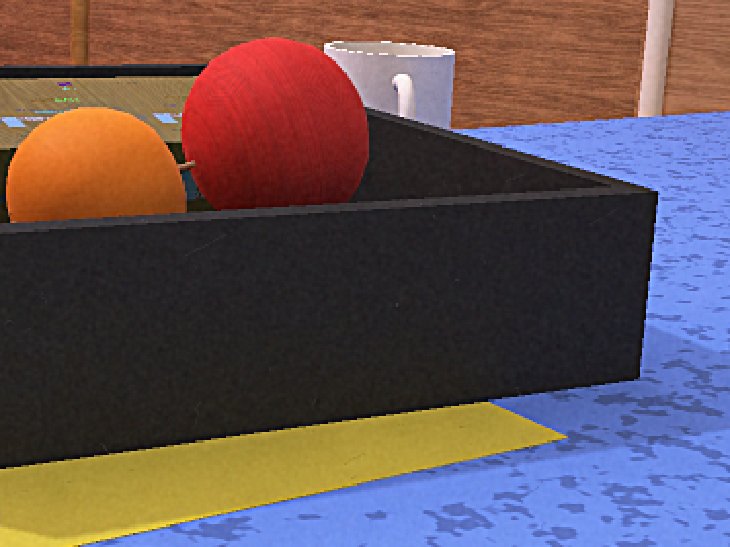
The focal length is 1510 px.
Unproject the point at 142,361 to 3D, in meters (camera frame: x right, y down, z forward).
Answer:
(-0.071, 0.028, 0.481)

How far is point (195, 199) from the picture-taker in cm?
65.8

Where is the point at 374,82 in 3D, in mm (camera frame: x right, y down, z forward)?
(6, -116, 918)

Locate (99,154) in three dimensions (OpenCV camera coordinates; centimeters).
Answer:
(-8.6, -3.9, 49.0)

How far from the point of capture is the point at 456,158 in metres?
0.669

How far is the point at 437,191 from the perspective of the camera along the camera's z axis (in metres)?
0.684

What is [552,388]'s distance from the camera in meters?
0.570

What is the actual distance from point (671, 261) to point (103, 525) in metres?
0.444

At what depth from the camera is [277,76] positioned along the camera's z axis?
534 millimetres

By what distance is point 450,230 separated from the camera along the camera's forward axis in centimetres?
52.9

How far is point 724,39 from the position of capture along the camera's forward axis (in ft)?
5.487

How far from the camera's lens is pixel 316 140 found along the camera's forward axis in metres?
0.533

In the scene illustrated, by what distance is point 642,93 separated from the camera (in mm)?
1721
